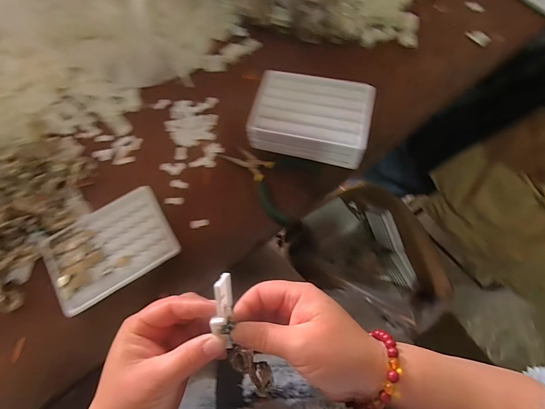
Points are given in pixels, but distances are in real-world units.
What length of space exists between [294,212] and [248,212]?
0.056 meters

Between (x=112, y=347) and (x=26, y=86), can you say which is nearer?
(x=112, y=347)

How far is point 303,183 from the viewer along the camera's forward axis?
396 millimetres

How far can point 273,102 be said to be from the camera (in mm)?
380

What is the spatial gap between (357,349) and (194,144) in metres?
0.309

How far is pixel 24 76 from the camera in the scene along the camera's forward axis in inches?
15.58

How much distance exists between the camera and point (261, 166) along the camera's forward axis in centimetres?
39.4

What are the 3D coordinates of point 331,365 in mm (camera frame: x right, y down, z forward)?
(40, 108, 213)

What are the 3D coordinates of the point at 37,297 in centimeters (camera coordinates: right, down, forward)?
(-25.7, 10.1, 34.7)

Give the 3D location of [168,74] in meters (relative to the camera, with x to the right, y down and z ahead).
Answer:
(-0.142, -0.177, 0.433)

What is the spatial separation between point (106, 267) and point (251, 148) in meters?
0.217

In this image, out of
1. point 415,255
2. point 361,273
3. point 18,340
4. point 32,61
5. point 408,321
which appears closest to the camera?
point 18,340

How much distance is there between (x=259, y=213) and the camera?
38.0 cm

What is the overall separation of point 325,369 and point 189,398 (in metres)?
0.193

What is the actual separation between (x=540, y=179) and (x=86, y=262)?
2.158 ft

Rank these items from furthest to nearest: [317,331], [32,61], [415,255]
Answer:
[415,255] → [32,61] → [317,331]

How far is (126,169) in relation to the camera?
0.405 m

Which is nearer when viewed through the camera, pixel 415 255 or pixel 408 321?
pixel 408 321

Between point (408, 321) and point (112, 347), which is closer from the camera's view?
point (112, 347)

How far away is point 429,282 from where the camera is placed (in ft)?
2.790

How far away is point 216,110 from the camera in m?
0.435

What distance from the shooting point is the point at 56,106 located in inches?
16.65

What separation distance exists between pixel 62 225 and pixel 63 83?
0.193m
